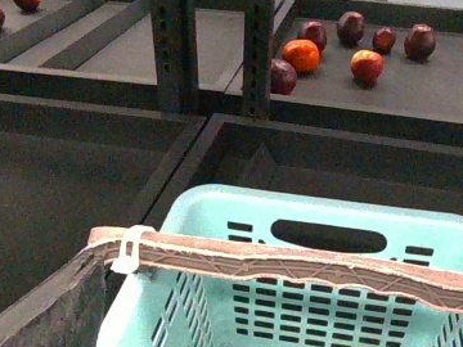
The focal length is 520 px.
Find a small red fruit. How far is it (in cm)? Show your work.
Location: (367, 68)
Edges: (367, 50), (367, 84)
Size in the image = 84 − 50 = 34 px
Real size ≈ 7.8 cm
Depth = focal length × real size / size in the image = 520 × 7.8 / 34 = 119.3 cm
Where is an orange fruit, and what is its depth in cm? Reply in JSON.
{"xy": [302, 55], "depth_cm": 120.6}
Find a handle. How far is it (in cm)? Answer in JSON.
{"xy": [394, 282], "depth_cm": 23.7}
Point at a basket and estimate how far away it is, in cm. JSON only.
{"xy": [419, 226], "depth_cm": 46.0}
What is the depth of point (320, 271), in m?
0.241
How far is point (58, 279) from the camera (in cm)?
8.6
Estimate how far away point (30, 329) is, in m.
0.074
